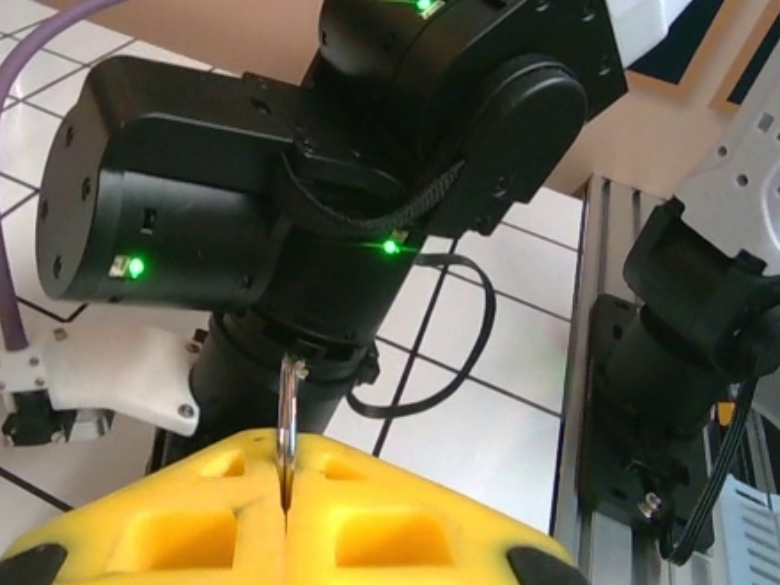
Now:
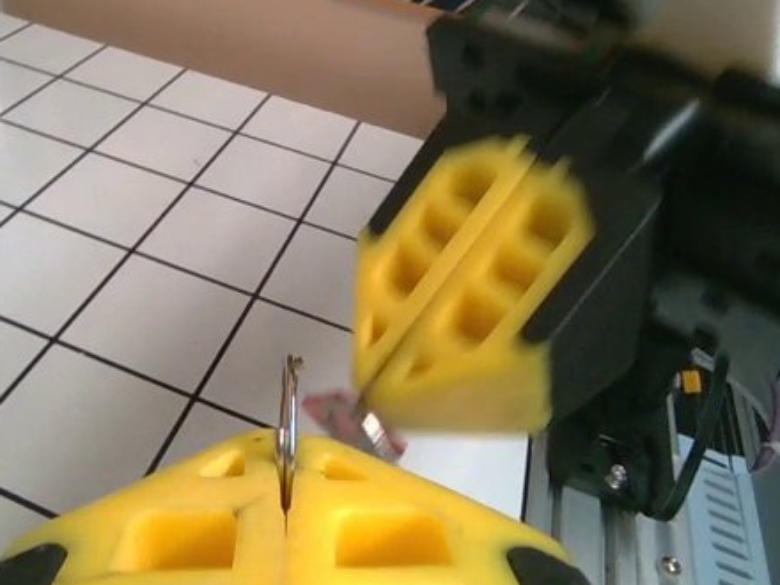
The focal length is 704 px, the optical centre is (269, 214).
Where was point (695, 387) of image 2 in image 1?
[729, 418]
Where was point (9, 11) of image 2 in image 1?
[40, 0]
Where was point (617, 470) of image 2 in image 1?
[651, 498]
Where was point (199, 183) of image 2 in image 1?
hidden
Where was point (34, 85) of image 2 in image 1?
[61, 72]
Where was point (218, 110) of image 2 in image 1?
hidden
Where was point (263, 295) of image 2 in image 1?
hidden
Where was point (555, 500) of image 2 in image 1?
[584, 526]
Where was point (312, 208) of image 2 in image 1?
hidden
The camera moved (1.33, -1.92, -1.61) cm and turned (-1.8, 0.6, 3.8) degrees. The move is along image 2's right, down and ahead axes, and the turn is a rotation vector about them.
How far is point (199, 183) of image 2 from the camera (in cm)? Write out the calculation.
Match in image 1: hidden, so can't triangulate
Depth by eye ≈ 60.5 cm
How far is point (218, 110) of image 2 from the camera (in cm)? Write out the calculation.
Match in image 1: hidden, so can't triangulate
Depth by eye ≈ 70.7 cm
